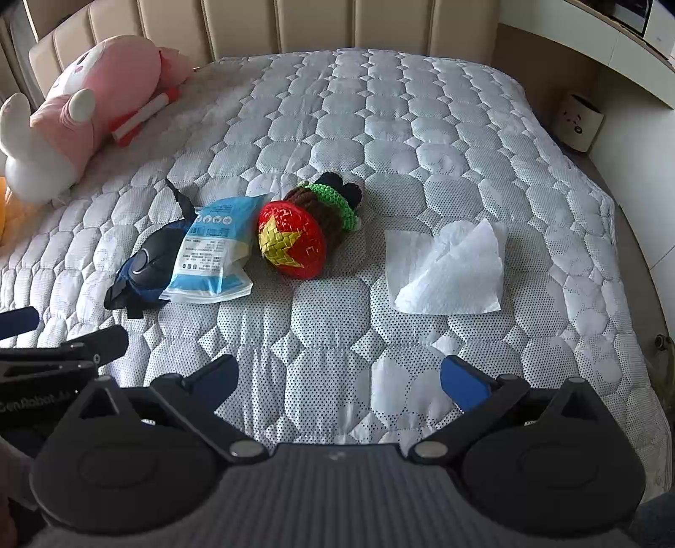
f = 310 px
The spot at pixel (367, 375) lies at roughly 0.253 m from the camera.
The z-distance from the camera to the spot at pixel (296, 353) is 0.263 m.
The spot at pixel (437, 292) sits 0.250 m from the camera.
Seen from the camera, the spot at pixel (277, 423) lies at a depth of 0.235 m.
